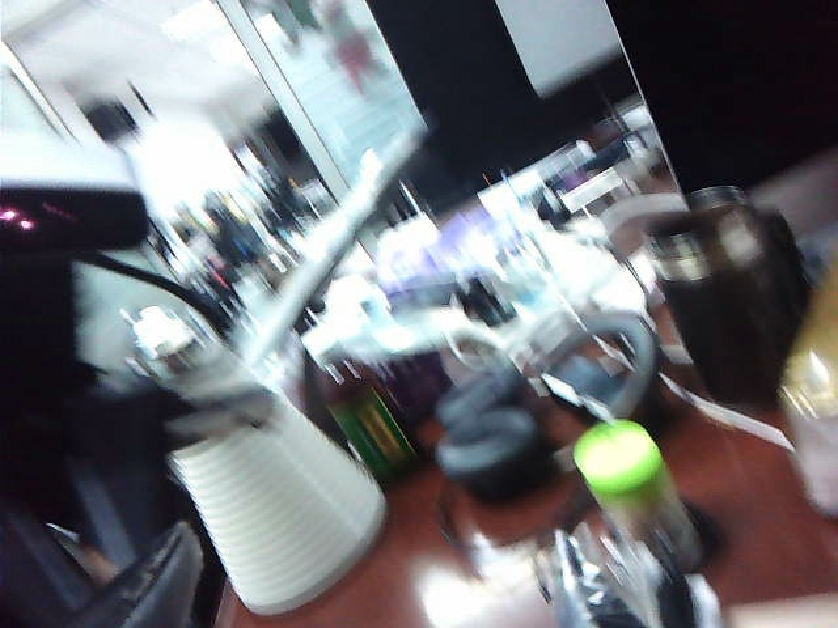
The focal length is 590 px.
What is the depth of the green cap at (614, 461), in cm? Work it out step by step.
True size ≈ 5.0 cm
Endpoints: (585, 480), (652, 439)
Size in pixels = √((652 - 585)² + (480 - 439)²) = 79 px
Distance = focal length × true size / size in pixels = 590 × 5.0 / 79 = 37.3 cm
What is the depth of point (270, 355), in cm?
64.6
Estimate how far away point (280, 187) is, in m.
3.294
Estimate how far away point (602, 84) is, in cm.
96.6
